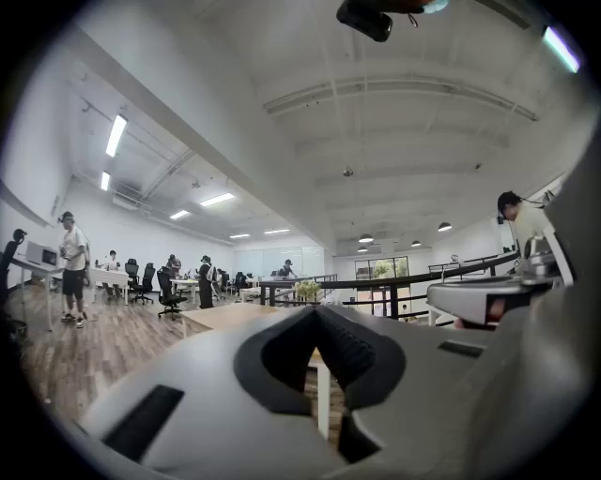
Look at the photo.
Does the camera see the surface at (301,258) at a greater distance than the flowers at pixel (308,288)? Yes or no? Yes
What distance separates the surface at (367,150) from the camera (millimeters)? The depth is 2593 mm.
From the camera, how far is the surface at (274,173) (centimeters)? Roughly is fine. Around 190 cm.
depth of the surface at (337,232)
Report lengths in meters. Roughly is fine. 6.64 m from the camera.
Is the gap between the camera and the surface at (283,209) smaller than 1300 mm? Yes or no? No
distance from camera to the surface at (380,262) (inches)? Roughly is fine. Around 244 in.
